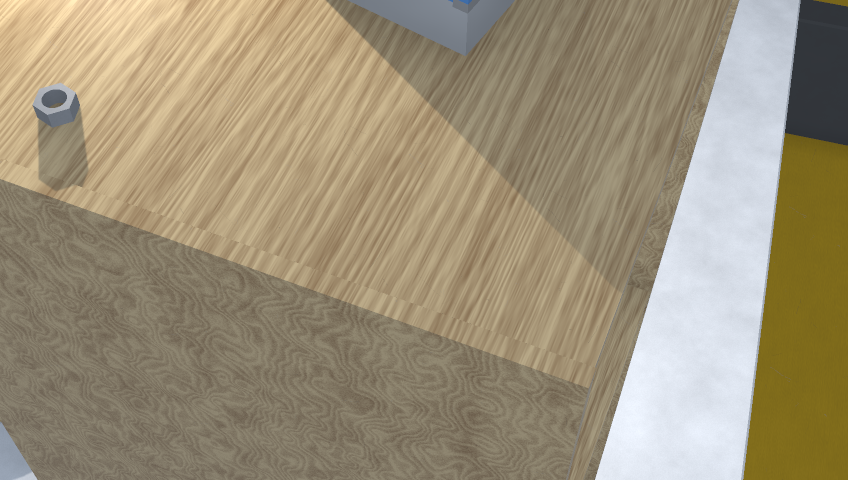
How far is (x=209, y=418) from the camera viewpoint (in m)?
0.478

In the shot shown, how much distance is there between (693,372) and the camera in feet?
3.193

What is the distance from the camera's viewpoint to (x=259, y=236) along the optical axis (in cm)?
37.3

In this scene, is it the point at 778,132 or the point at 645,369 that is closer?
the point at 645,369

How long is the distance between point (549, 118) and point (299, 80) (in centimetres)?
8.9

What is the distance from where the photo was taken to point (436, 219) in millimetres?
378

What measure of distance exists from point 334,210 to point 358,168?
19 millimetres

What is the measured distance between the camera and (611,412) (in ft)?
2.662

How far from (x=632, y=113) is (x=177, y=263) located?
0.532ft

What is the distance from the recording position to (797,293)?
2.079 m

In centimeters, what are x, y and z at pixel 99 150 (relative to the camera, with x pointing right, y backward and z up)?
(-10.9, -39.4, 3.0)

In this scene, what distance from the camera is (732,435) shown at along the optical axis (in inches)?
37.01

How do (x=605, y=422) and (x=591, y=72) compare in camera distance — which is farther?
(x=605, y=422)

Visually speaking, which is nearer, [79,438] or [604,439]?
[79,438]

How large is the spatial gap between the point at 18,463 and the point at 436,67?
0.645 meters

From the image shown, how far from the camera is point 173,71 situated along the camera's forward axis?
0.415 meters

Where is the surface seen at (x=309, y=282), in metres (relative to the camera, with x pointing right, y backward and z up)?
(-0.035, -0.363, -0.013)

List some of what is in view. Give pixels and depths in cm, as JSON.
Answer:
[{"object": "nut", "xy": [55, 97], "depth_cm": 40.3}]
